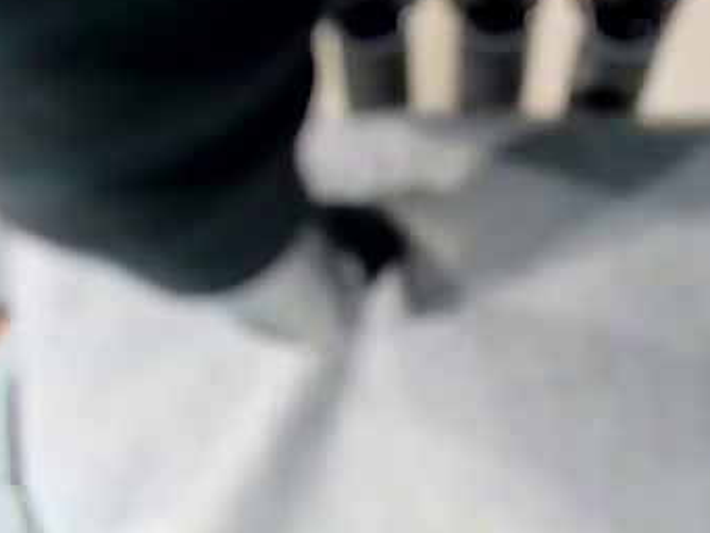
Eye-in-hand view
pixel (200, 138) z-depth = 8.9 centimetres
farther item, pixel (227, 288) vs pixel (123, 69) = pixel (227, 288)
pixel (282, 159) camera distance = 10.4 centimetres
pixel (48, 48) depth value = 7.4 centimetres
sensor-to-pixel (286, 192) distance = 10.7 centimetres
spatial distance pixel (123, 69) to pixel (48, 48) = 0.7 centimetres
distance from camera to pixel (236, 288) = 13.0 centimetres
line length pixel (227, 288) to pixel (236, 288) = 0.9 centimetres
